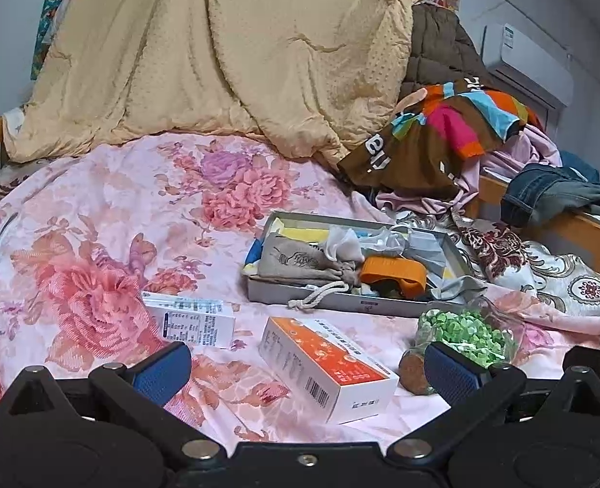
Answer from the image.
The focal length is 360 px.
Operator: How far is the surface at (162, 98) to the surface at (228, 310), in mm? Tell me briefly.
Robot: That's roughly 740 millimeters.
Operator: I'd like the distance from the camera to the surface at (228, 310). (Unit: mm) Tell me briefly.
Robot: The surface at (228, 310) sits about 380 millimeters away.
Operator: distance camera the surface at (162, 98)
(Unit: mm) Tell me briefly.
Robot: Roughly 875 millimeters from the viewpoint.
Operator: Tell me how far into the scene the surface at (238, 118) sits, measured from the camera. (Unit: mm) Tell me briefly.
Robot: 932 millimeters.
